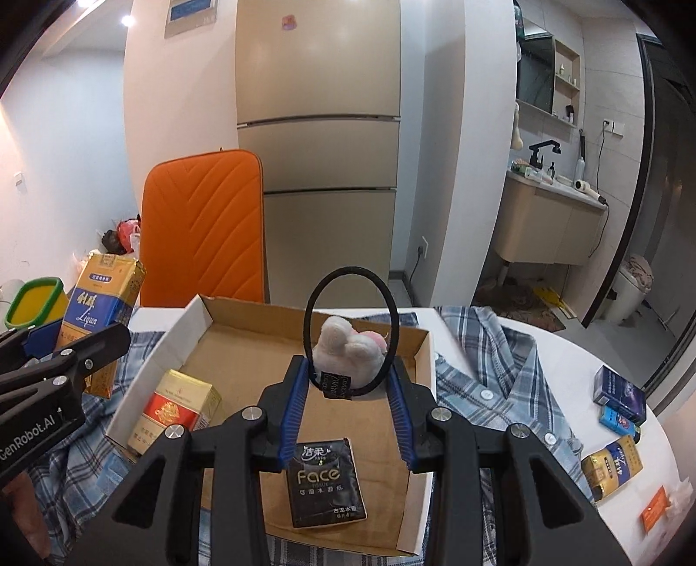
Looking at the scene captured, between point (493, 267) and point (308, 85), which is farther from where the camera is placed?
point (493, 267)

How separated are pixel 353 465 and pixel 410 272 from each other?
1427 millimetres

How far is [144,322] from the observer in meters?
0.282

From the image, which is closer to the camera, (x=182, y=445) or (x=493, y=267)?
(x=182, y=445)

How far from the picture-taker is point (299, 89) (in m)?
0.615

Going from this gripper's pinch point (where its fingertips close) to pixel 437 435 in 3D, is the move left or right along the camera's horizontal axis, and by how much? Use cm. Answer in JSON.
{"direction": "right", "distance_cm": 2.5}

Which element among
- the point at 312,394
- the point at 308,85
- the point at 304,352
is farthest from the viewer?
the point at 308,85

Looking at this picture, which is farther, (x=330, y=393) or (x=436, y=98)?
(x=436, y=98)

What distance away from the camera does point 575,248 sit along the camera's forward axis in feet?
3.527

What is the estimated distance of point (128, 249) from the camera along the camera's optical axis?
2001 millimetres

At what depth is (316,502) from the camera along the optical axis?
13.1 cm

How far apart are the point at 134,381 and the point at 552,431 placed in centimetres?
36.5

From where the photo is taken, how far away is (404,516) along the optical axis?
13.1cm

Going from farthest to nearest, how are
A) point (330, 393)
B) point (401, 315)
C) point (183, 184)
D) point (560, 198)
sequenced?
point (560, 198) > point (183, 184) > point (401, 315) > point (330, 393)

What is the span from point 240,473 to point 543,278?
228.3 centimetres

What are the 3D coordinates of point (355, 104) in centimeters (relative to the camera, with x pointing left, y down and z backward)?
(-2.3, -56.9, -65.8)

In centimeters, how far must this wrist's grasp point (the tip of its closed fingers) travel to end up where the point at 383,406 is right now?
10.3

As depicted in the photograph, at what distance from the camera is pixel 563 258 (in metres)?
1.113

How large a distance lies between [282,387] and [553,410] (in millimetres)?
256

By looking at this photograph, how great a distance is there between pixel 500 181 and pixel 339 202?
0.658m

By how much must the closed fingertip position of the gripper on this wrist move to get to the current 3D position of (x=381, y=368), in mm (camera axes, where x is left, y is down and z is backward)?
(-13, -4, 18)

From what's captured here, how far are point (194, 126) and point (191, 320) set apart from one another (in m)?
1.336

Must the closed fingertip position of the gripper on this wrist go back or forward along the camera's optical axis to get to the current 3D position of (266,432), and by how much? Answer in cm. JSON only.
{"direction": "back", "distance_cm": 6.0}

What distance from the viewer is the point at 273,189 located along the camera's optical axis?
0.805 meters

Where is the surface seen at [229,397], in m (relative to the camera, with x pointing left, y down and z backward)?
(0.106, 0.092, -0.209)

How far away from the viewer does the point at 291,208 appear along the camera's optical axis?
2.789 feet

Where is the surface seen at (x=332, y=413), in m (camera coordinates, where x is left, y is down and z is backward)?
(0.013, 0.099, -0.204)
